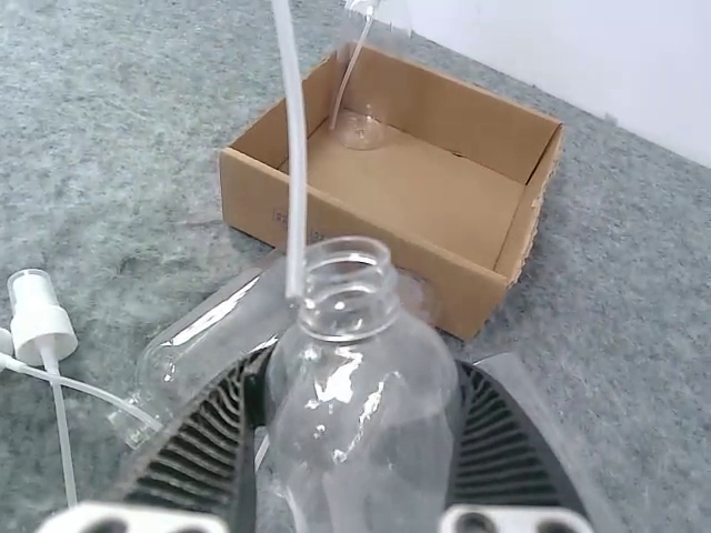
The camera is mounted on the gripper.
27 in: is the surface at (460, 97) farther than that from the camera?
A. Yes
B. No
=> B
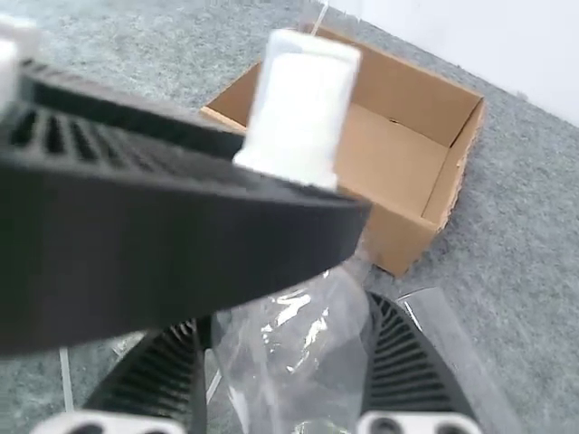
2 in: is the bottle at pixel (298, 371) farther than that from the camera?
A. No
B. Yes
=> B
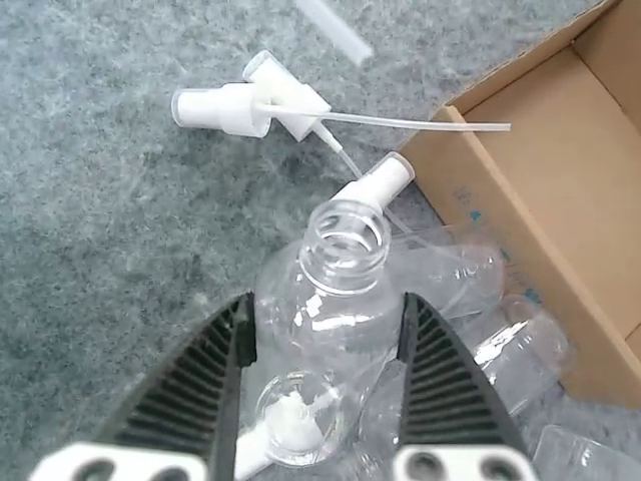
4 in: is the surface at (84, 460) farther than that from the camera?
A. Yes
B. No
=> B
